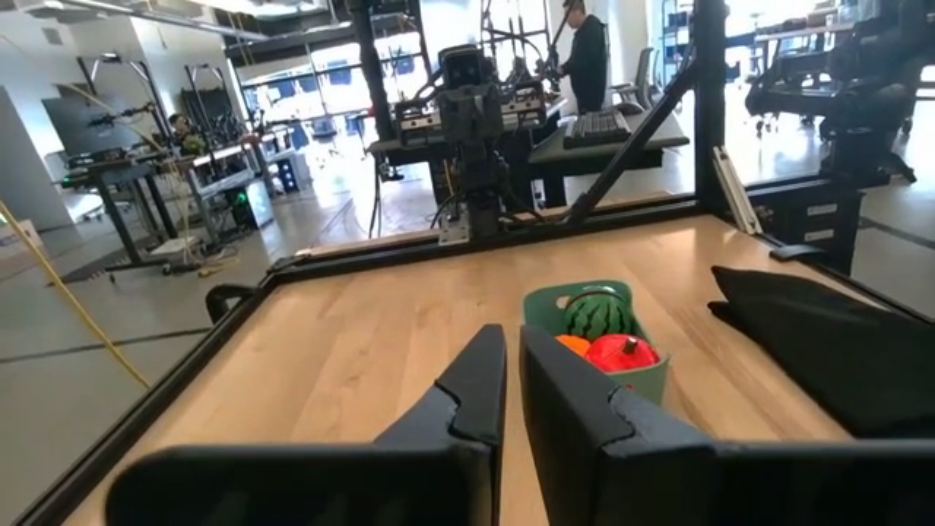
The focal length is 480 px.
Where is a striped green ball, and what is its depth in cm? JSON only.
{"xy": [599, 314], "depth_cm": 41.3}
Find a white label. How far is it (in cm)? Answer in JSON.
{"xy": [823, 209], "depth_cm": 73.8}
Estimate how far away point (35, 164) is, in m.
4.343
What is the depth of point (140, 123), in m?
3.612
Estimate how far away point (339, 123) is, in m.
4.460
